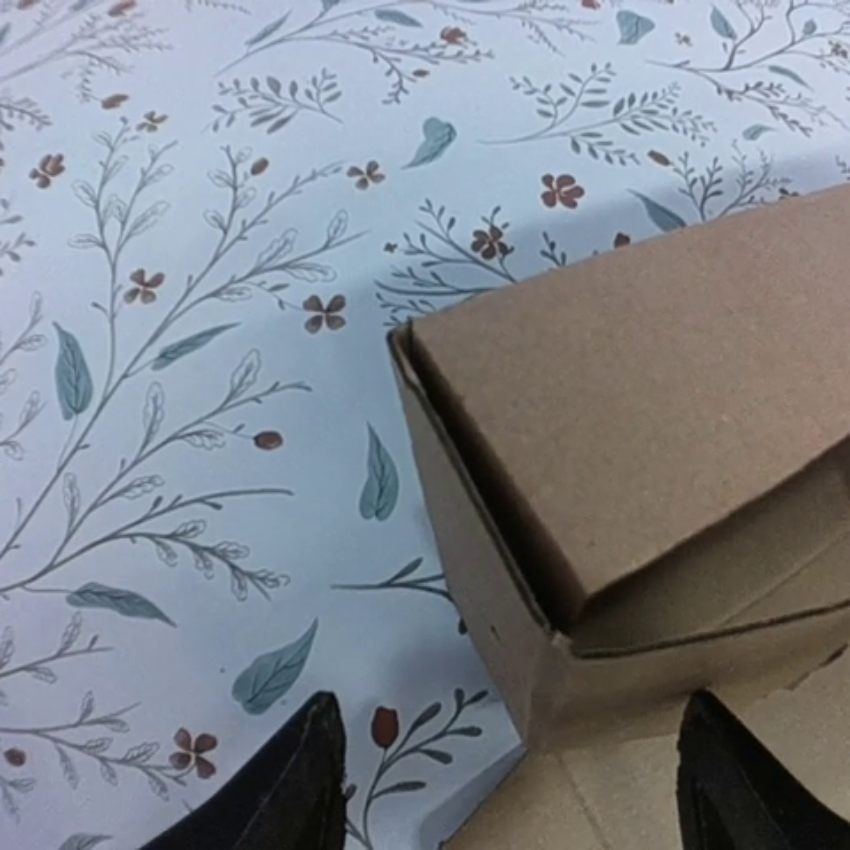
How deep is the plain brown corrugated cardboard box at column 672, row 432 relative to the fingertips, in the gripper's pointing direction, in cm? about 1.0 centimetres
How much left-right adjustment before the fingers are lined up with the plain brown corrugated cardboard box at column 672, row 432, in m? right by 0.021 metres
